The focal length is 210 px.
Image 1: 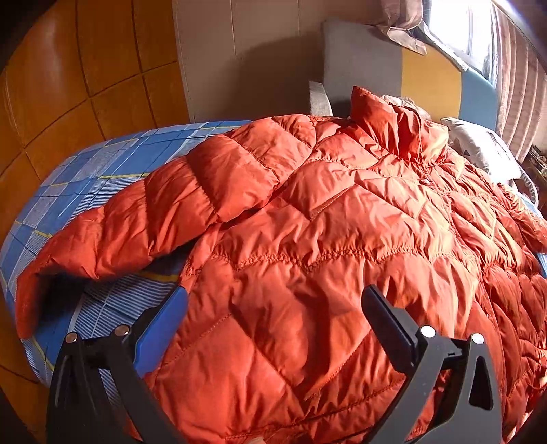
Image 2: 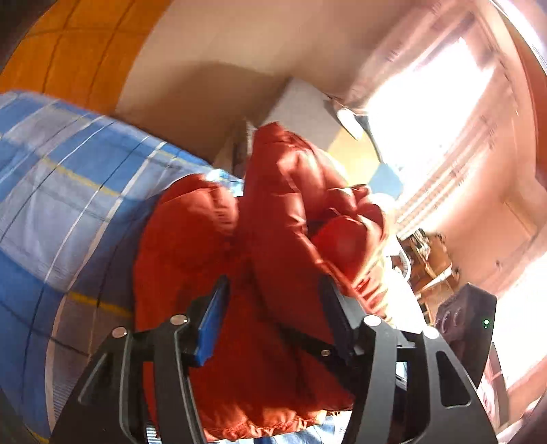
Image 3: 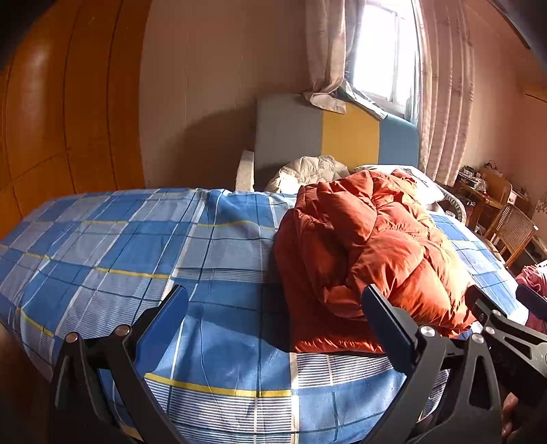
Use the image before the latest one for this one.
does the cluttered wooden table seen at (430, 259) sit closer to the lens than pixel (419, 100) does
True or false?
false
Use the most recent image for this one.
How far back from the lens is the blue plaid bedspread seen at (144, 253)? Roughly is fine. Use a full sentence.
The range from the camera to the blue plaid bedspread seen at (144, 253) is 327 millimeters.
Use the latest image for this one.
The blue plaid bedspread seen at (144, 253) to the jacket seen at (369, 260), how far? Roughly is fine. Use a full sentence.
A straight line from the blue plaid bedspread seen at (144, 253) to the jacket seen at (369, 260) would be 353 millimeters long.
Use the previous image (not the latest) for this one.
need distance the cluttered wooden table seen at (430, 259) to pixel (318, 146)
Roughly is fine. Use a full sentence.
The vector from the cluttered wooden table seen at (430, 259) to pixel (318, 146) has a length of 1850 millimeters.
